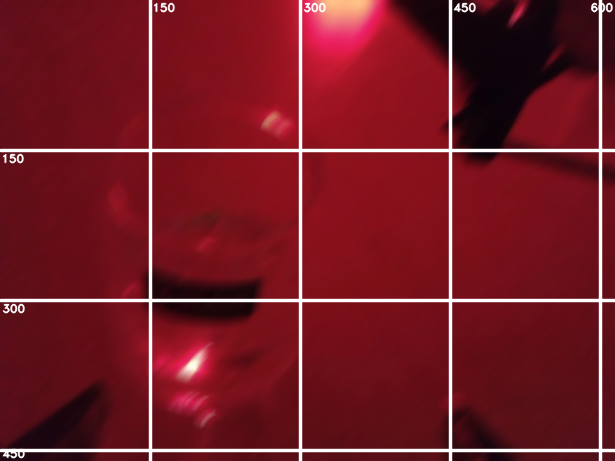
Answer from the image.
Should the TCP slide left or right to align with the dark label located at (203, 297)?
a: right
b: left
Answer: b
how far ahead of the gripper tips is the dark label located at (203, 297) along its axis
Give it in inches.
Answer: 1.0 inches.
